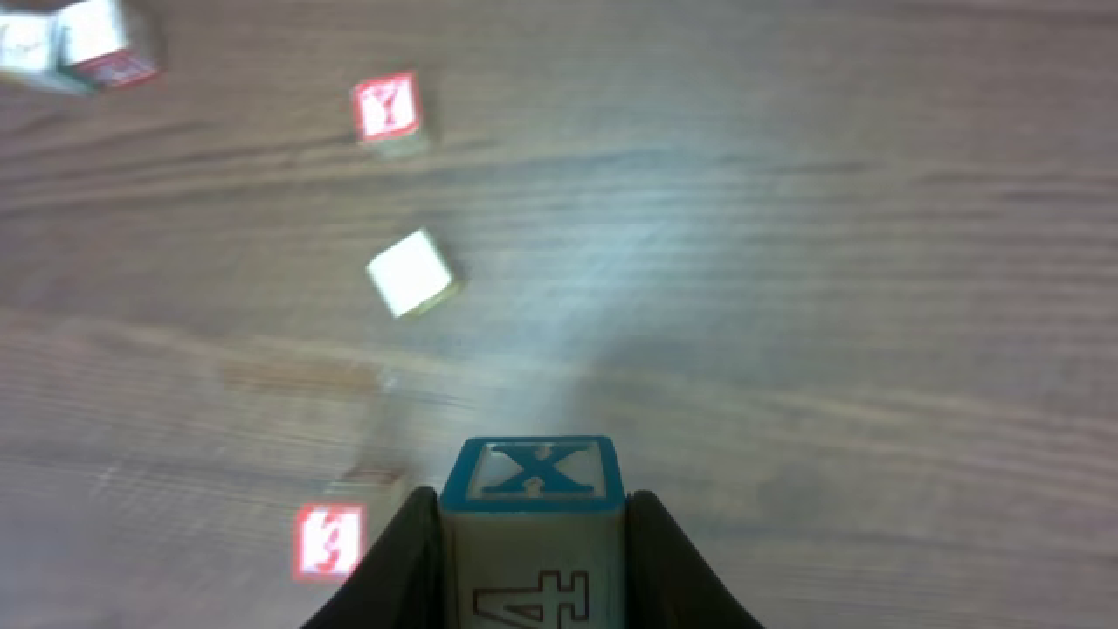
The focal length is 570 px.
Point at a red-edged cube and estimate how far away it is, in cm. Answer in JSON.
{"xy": [386, 96], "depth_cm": 28.1}
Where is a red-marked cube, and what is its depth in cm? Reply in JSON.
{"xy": [327, 523], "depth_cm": 24.7}
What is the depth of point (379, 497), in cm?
27.1
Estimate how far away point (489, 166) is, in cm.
30.8
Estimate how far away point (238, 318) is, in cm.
31.6
